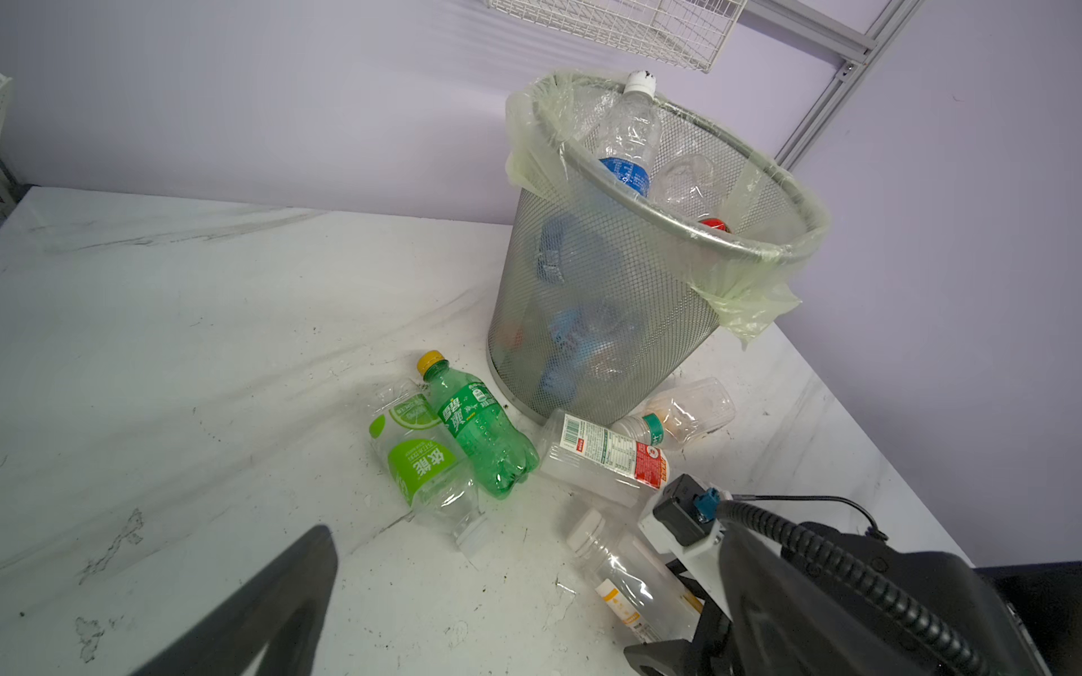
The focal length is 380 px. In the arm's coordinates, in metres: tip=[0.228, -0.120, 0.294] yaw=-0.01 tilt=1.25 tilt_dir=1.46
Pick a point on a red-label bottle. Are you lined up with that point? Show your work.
Red-label bottle: pixel (603, 454)
Where the gripper would land if lowered vertically: (417, 674)
Gap right in the image ~ 0.146 m
Gap up in the image ~ 0.154 m
Image right, in the arm's axes = (cos(yaw), sin(yaw)) = (cos(-0.01), sin(-0.01)) = (1.000, -0.010)
Image up, in the arm's axes = (-sin(yaw), cos(yaw)) = (0.010, 1.000)
Move = gap right * image right + gap up * image up = 0.146 * (1.000, -0.010) + 0.154 * (0.010, 1.000) = (0.148, 0.153) m
Goal = tip + move = (0.228, -0.120) + (0.148, 0.153) = (0.376, 0.033) m
Distance to move = sqrt(0.148**2 + 0.153**2) = 0.213 m
Lined up (within 0.02 m)? 0.213 >= 0.02, so no
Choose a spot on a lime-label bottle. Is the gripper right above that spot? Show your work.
Lime-label bottle: pixel (421, 462)
Where the gripper would land if lowered vertically: (417, 674)
Gap right in the image ~ -0.025 m
Gap up in the image ~ 0.127 m
Image right, in the arm's axes = (cos(yaw), sin(yaw)) = (cos(-0.01), sin(-0.01)) = (1.000, -0.010)
Image up, in the arm's axes = (-sin(yaw), cos(yaw)) = (0.010, 1.000)
Move = gap right * image right + gap up * image up = -0.025 * (1.000, -0.010) + 0.127 * (0.010, 1.000) = (-0.024, 0.127) m
Goal = tip + move = (0.228, -0.120) + (-0.024, 0.127) = (0.204, 0.007) m
Distance to move = sqrt((-0.024)**2 + 0.127**2) = 0.129 m
Lined up (within 0.02 m)? 0.129 >= 0.02, so no
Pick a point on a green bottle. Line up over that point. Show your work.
Green bottle: pixel (479, 432)
Where the gripper would land if lowered vertically: (417, 674)
Gap right in the image ~ 0.022 m
Gap up in the image ~ 0.162 m
Image right, in the arm's axes = (cos(yaw), sin(yaw)) = (cos(-0.01), sin(-0.01)) = (1.000, -0.010)
Image up, in the arm's axes = (-sin(yaw), cos(yaw)) = (0.010, 1.000)
Move = gap right * image right + gap up * image up = 0.022 * (1.000, -0.010) + 0.162 * (0.010, 1.000) = (0.024, 0.162) m
Goal = tip + move = (0.228, -0.120) + (0.024, 0.162) = (0.252, 0.042) m
Distance to move = sqrt(0.024**2 + 0.162**2) = 0.164 m
Lined up to begin with (within 0.02 m)? 0.164 >= 0.02, so no
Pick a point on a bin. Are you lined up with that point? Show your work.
Bin: pixel (590, 305)
Where the gripper would land if lowered vertically: (417, 674)
Gap right in the image ~ 0.085 m
Gap up in the image ~ 0.210 m
Image right, in the arm's axes = (cos(yaw), sin(yaw)) = (cos(-0.01), sin(-0.01)) = (1.000, -0.010)
Image up, in the arm's axes = (-sin(yaw), cos(yaw)) = (0.010, 1.000)
Move = gap right * image right + gap up * image up = 0.085 * (1.000, -0.010) + 0.210 * (0.010, 1.000) = (0.087, 0.209) m
Goal = tip + move = (0.228, -0.120) + (0.087, 0.209) = (0.315, 0.089) m
Distance to move = sqrt(0.087**2 + 0.209**2) = 0.226 m
Lined up (within 0.02 m)? 0.226 >= 0.02, so no
